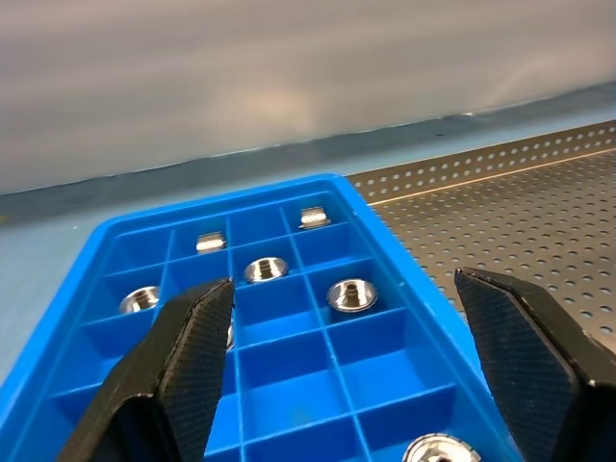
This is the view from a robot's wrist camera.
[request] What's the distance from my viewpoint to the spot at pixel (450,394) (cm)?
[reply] 17.4 centimetres
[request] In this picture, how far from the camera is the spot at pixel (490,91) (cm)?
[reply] 62.1 centimetres
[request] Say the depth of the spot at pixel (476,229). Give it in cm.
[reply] 36.5 centimetres
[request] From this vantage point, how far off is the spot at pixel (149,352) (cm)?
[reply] 6.7 centimetres
